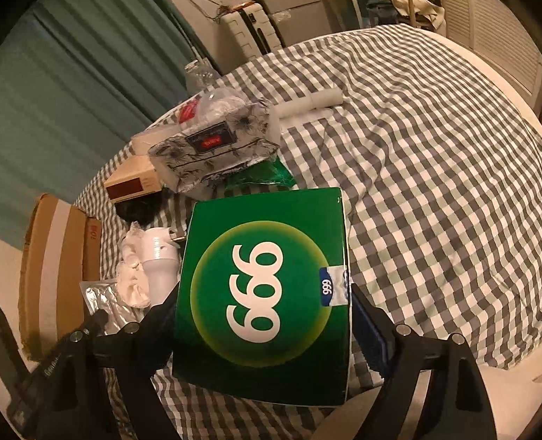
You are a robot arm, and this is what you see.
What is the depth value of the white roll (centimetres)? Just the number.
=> 22.2
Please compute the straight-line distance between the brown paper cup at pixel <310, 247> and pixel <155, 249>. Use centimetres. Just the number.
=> brown paper cup not found
